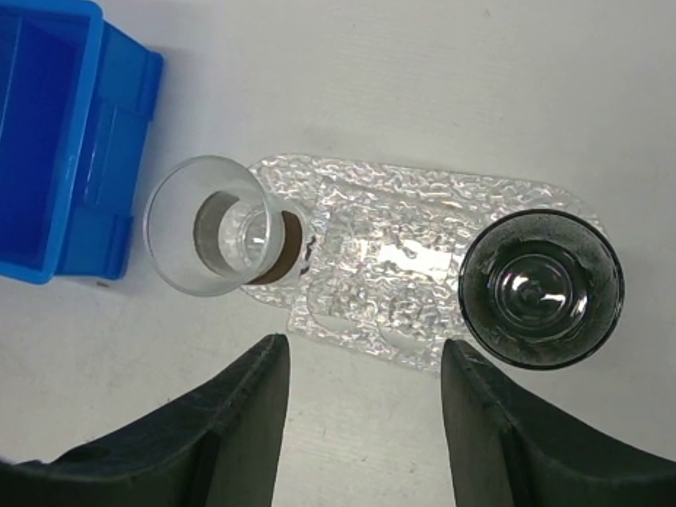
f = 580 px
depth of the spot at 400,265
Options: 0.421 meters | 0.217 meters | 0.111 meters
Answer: 0.421 meters
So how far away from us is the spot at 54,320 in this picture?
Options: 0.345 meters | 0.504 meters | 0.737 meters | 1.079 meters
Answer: 0.504 meters
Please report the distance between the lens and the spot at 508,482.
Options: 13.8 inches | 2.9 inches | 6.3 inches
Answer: 2.9 inches
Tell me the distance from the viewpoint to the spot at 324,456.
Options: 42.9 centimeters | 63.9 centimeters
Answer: 42.9 centimeters
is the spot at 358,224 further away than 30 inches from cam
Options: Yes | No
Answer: No
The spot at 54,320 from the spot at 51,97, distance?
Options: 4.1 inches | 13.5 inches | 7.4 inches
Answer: 7.4 inches
